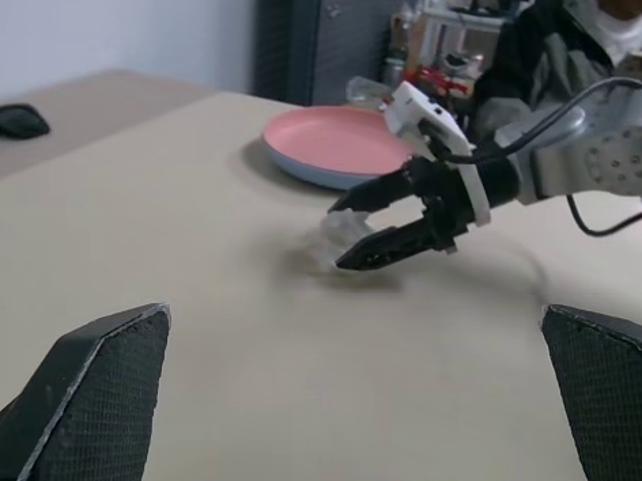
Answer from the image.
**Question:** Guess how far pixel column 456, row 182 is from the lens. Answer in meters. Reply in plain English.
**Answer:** Along the camera's viewing axis, pixel column 456, row 182 is 0.375m out.

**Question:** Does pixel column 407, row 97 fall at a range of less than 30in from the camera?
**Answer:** yes

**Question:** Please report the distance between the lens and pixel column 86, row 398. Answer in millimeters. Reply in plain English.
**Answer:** From the lens, pixel column 86, row 398 is about 67mm away.

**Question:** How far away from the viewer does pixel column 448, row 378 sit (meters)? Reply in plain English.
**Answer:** Along the camera's viewing axis, pixel column 448, row 378 is 0.324m out.

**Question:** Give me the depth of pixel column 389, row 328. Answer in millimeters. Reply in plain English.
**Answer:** Pixel column 389, row 328 appears at a camera distance of 362mm.

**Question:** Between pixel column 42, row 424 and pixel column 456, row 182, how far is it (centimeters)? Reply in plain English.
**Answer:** Straight-line distance, pixel column 456, row 182 to pixel column 42, row 424: 34.4cm.

